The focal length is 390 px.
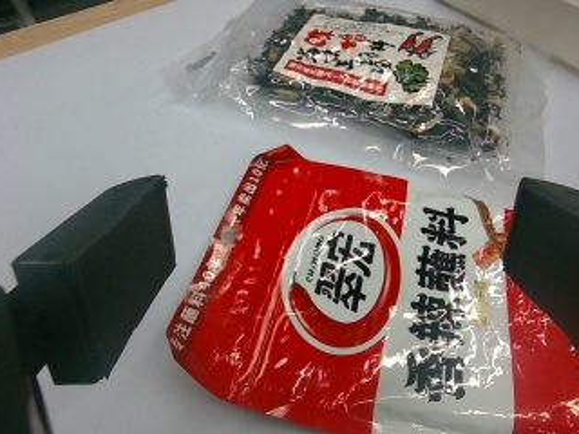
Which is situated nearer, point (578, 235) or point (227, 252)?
point (578, 235)

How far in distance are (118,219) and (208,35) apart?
0.327 m

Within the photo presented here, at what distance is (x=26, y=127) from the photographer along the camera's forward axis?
0.935 ft

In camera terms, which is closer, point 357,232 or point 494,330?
point 494,330

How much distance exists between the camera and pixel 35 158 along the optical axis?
0.878 feet

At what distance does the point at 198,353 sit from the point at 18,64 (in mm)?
296

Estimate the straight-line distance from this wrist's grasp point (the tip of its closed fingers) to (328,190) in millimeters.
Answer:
139

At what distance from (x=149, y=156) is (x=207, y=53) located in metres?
0.116

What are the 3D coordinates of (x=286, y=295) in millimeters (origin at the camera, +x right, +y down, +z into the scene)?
(-1, 41, 203)

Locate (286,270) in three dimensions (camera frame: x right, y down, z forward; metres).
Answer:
(-0.001, 0.029, 0.212)

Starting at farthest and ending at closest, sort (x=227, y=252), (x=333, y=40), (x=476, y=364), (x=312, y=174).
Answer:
(x=333, y=40) → (x=312, y=174) → (x=227, y=252) → (x=476, y=364)

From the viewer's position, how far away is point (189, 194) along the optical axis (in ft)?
0.821

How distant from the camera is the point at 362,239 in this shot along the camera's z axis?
0.222 m

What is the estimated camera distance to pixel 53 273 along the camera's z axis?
0.206 ft

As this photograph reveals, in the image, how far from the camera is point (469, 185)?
0.248 m

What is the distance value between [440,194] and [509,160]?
57 millimetres

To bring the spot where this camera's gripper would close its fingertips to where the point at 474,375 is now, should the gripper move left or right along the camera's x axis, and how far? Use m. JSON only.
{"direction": "right", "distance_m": 0.073}

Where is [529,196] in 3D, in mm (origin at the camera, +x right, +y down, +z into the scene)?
(53, -5, 83)

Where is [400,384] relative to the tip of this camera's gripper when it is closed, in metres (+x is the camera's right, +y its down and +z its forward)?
(0.039, 0.081, 0.069)

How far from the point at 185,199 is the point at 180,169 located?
0.027 metres

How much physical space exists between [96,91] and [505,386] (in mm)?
329

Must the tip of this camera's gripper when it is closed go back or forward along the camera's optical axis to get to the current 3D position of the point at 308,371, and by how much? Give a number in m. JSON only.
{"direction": "forward", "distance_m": 0.074}

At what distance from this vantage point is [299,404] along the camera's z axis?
172mm

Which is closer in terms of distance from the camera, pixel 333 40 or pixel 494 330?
pixel 494 330

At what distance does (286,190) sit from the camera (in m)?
0.244

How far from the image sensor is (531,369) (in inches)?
6.73

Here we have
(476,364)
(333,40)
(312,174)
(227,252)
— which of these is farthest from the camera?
(333,40)
